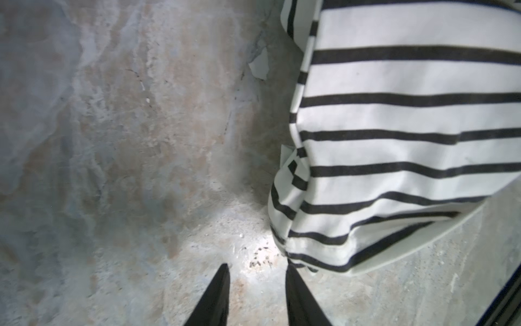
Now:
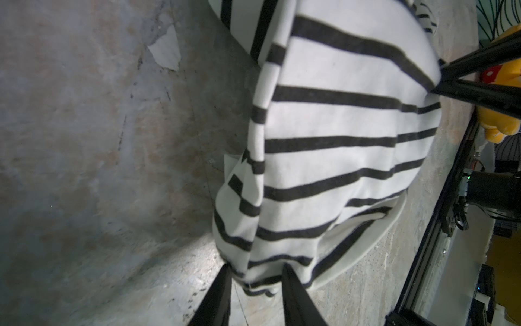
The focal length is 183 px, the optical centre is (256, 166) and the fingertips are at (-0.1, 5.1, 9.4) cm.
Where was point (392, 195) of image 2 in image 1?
[459, 200]
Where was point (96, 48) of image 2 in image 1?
[219, 67]
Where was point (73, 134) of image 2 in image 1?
[201, 121]
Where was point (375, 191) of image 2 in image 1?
[427, 189]
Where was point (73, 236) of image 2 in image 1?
[195, 186]
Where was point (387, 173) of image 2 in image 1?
[442, 172]
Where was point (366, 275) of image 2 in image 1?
[424, 289]
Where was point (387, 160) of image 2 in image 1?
[442, 158]
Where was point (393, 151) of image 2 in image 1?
[451, 149]
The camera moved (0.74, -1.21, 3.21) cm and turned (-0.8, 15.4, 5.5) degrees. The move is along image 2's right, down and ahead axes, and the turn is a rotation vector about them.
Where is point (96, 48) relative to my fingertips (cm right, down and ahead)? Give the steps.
Match in image 1: (219, 67)
Lens distortion: small
Without the rotation = (219, 67) rotated by (0.8, -15.4, -5.5) degrees = (152, 60)
Shift in x = 152 − 96 = 56 px
Pixels from centre = 152 − 256 = -104 px
Depth = (focal length × move right − pixels from centre × move ahead) / shift = (183 × 0.74 − (-104) × 3.21) / 56 = (135.42 − (-333.84)) / 56 = 469.26 / 56 = 8.4 cm
Right of the camera ≈ -7.4 cm
Down from the camera ≈ -5.1 cm
Offset = (right, down, depth) − fingertips = (-7.4, -5.1, 8.4) − (-0.1, 5.1, 9.4) = (-7.3, -10.2, -1.0) cm
Between the fingers? no
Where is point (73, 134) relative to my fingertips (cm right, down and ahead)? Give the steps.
Match in image 1: (201, 121)
Lens distortion: small
Without the rotation = (201, 121) rotated by (0.8, -15.4, -5.5) degrees = (136, 121)
Shift in x = 136 − 73 = 63 px
Pixels from centre = 136 − 256 = -120 px
Depth = (focal length × move right − pixels from centre × move ahead) / shift = (183 × 0.74 − (-120) × 3.21) / 63 = (135.42 − (-385.2)) / 63 = 520.62 / 63 = 8.3 cm
Right of the camera = (x − centre x) × depth / focal length = (73 − 256) × 8.3 / 183 = -8.3 cm
Down from the camera = (y − centre y) × depth / focal length = (134 − 166) × 8.3 / 183 = -1.5 cm
Offset = (right, down, depth) − fingertips = (-8.3, -1.5, 8.3) − (-0.1, 5.1, 9.4) = (-8.2, -6.6, -1.1) cm
Between the fingers? no
